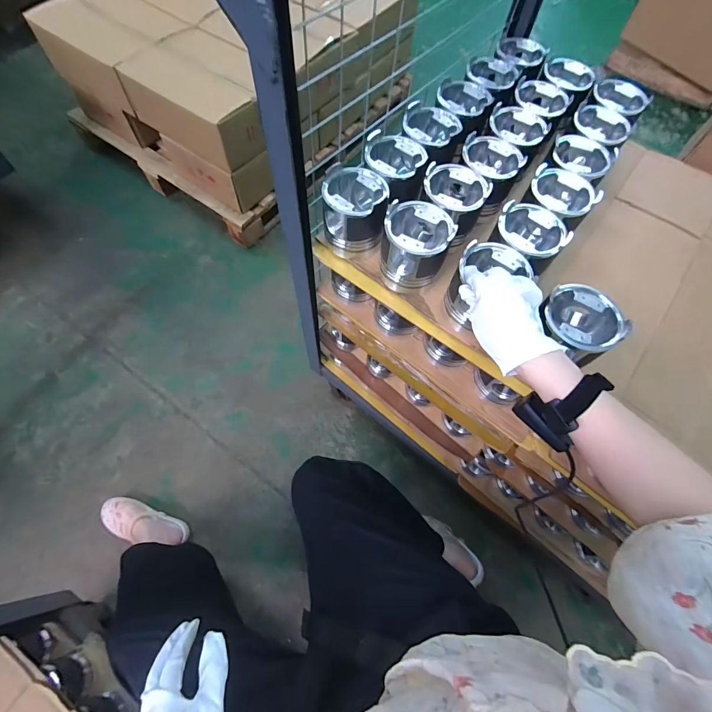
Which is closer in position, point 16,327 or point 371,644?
point 371,644

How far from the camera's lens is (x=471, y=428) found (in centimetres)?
73.7

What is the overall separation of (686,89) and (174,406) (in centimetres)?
289.2

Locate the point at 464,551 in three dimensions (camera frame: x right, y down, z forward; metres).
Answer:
(0.270, 0.485, 0.899)

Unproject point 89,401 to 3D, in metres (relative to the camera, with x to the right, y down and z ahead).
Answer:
(-0.855, 0.147, 1.163)

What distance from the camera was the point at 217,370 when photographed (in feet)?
4.059

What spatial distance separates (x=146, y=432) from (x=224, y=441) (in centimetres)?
25.2

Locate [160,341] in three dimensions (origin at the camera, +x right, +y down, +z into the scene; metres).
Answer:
(-0.687, -0.051, 1.274)

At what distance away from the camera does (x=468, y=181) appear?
56.3cm

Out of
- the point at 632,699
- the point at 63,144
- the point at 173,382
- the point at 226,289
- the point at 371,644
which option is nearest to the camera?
the point at 632,699

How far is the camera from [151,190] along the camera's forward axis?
1501 millimetres

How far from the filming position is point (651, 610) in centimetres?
21.7

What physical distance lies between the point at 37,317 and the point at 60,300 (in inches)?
3.66

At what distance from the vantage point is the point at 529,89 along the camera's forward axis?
2.252ft

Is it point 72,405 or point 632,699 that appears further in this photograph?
point 72,405

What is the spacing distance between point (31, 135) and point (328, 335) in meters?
1.959

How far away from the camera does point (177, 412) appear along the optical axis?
1161mm

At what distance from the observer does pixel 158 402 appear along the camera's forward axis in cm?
117.9

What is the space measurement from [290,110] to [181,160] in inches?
44.94

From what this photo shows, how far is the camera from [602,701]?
0.173 meters

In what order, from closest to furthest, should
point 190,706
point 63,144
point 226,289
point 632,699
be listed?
point 632,699 < point 190,706 < point 226,289 < point 63,144

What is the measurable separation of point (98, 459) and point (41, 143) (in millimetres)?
1591

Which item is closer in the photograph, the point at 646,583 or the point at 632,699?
the point at 632,699
